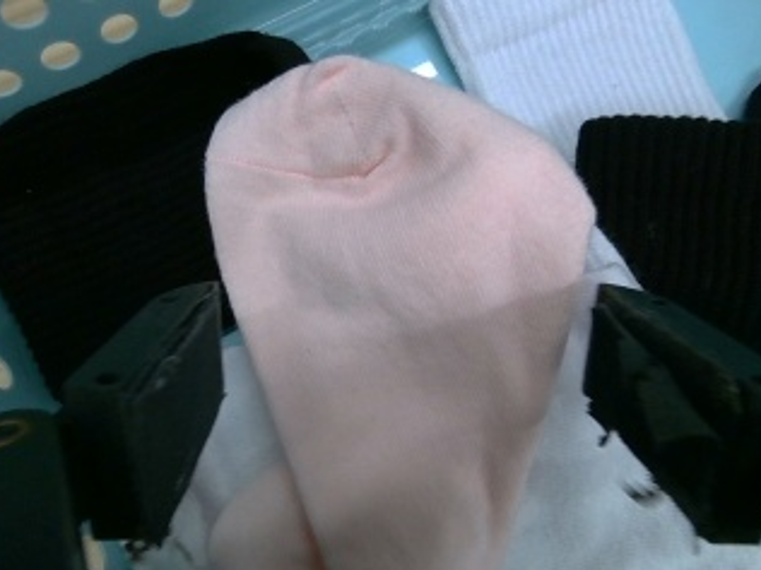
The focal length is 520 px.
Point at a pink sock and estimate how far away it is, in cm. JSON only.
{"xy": [400, 212], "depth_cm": 10.7}
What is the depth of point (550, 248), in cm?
10.2
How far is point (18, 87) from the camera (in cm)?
12.3
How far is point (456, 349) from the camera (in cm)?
10.5
